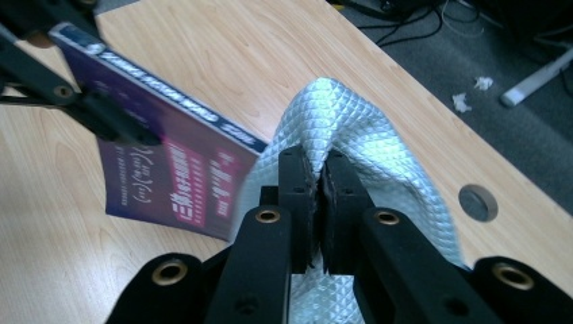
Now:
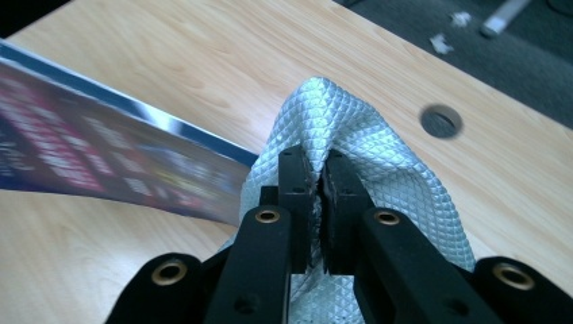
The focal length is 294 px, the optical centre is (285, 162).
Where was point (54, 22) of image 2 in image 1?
[123, 16]
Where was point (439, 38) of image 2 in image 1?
[461, 97]
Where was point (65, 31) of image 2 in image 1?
[132, 28]
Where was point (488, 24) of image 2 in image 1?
[508, 94]
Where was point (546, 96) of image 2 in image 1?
[549, 175]
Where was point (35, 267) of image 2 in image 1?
[70, 265]
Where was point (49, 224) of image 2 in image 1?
[89, 223]
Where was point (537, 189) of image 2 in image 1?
hidden
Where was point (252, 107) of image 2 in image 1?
hidden
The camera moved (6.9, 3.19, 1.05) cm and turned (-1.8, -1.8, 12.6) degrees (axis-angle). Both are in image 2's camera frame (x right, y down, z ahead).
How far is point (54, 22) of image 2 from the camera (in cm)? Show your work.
Same point in image 1: (123, 16)
Lens distortion: small
With the camera's turn undone = (123, 16) rotated by (1.8, 1.8, -12.6) degrees = (104, 45)
Parallax in x = 104 − 54 = 50 px
Pixels from centre = 104 − 285 = -181 px
Depth = (focal length × move right − pixels from centre × move ahead) / parallax = (294 × 6.9 − (-181) × 1.05) / 50 = (2028.6 − (-190.05)) / 50 = 2218.65 / 50 = 44.4 cm
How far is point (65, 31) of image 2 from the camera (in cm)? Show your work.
Same point in image 1: (132, 28)
Lens distortion: small
With the camera's turn undone = (132, 28) rotated by (1.8, 1.8, -12.6) degrees = (115, 55)
Parallax in x = 115 − 65 = 50 px
Pixels from centre = 115 − 285 = -170 px
Depth = (focal length × move right − pixels from centre × move ahead) / parallax = (294 × 6.9 − (-170) × 1.05) / 50 = (2028.6 − (-178.5)) / 50 = 2207.1 / 50 = 44.1 cm
